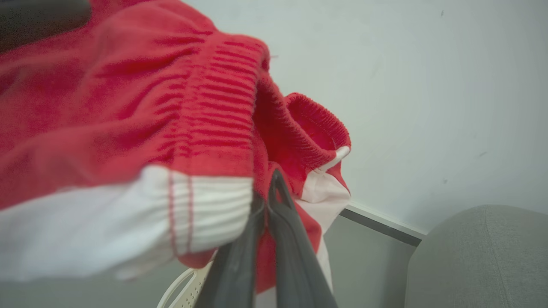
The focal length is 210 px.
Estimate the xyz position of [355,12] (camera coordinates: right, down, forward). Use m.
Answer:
(0.171, -0.336, 0.435)

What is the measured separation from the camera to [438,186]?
0.513m

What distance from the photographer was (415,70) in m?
0.428

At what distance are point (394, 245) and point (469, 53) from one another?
20.69 inches

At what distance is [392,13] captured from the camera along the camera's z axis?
0.403m

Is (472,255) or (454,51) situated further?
(454,51)

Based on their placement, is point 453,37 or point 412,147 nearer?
point 453,37

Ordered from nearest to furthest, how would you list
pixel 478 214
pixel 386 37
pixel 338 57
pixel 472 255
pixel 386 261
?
pixel 472 255, pixel 478 214, pixel 386 37, pixel 338 57, pixel 386 261

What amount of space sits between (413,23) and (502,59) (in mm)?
171

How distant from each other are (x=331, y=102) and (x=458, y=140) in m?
0.301

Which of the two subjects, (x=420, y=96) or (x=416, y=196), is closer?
(x=420, y=96)

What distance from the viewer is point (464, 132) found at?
0.433 metres

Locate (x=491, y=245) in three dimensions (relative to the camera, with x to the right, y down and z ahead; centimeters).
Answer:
(32.5, 11.6, 29.4)

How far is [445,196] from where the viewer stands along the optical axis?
1.693ft

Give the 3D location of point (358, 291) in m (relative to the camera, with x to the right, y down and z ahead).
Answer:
(0.218, 0.322, 0.535)

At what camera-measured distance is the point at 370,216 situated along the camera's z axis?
65.2cm

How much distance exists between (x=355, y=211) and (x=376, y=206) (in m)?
0.065

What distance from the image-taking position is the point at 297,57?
0.548m

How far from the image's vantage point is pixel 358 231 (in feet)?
2.218

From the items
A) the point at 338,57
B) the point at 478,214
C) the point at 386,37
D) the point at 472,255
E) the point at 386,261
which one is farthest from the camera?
the point at 386,261

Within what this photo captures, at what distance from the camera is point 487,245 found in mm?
297

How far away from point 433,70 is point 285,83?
1.155 ft

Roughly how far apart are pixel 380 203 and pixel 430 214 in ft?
0.423
